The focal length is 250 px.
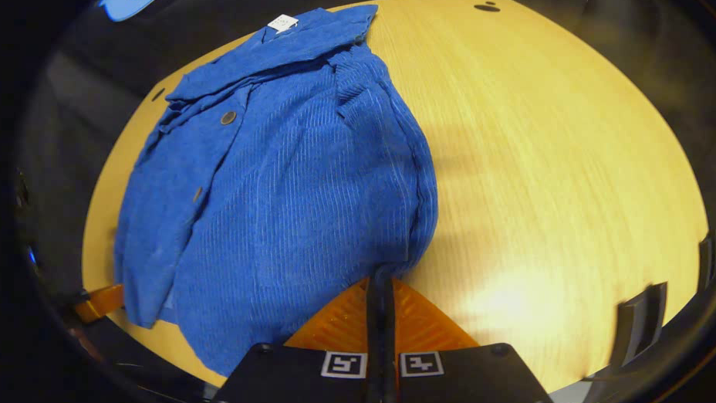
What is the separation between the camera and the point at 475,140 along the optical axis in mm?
172

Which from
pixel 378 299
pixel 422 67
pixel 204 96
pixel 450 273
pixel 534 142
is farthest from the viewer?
pixel 204 96

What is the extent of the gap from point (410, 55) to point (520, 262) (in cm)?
27.2

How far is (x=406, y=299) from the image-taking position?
11.5 cm

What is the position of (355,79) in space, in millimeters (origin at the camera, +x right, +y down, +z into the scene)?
(-4, -131, 209)

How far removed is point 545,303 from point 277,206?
19.9 centimetres

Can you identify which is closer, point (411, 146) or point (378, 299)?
point (378, 299)

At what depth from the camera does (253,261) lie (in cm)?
15.8

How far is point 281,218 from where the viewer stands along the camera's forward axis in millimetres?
169

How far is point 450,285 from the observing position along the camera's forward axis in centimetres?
13.5

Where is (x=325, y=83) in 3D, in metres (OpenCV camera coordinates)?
(-0.037, -0.141, 0.235)

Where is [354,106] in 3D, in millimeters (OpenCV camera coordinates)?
(-4, -90, 195)

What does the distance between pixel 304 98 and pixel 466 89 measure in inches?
6.35

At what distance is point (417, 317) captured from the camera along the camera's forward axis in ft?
0.324

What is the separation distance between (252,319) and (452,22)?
49.1 cm

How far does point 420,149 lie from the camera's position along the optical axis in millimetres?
168

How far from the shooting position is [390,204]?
15.0 cm

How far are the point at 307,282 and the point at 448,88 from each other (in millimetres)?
225

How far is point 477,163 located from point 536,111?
98mm

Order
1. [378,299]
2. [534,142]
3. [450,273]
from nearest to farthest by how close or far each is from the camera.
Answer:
1. [378,299]
2. [450,273]
3. [534,142]

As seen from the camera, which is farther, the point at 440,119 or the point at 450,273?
the point at 440,119

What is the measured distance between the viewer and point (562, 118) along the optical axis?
0.524ft

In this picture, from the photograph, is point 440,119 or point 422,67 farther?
point 422,67
